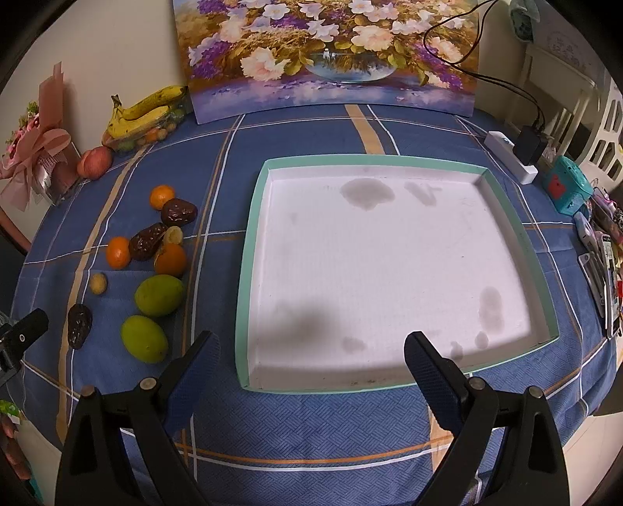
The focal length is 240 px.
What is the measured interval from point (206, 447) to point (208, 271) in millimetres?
163

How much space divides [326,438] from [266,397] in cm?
5.6

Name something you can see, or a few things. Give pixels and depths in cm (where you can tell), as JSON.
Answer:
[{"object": "power strip", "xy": [514, 160]}, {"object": "green mango", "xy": [159, 295], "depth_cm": 17.7}]

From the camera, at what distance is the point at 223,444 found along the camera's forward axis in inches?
5.55

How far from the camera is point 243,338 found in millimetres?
162

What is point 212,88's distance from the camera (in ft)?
1.083

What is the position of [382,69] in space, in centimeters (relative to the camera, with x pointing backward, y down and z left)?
(-31.4, -36.5, -13.4)

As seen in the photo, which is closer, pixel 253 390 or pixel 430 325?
pixel 253 390

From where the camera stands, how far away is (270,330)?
18.6cm

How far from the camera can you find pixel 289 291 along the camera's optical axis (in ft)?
0.661

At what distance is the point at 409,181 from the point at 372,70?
265 mm

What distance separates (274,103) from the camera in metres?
0.369

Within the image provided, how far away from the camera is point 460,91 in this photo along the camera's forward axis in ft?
1.051

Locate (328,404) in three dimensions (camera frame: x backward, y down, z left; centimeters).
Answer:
(-15.7, 10.2, -1.3)

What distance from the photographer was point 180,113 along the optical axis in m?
0.381

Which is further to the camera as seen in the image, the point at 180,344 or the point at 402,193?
the point at 402,193

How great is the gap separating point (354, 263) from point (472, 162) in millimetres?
273

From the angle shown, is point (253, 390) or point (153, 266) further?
point (153, 266)
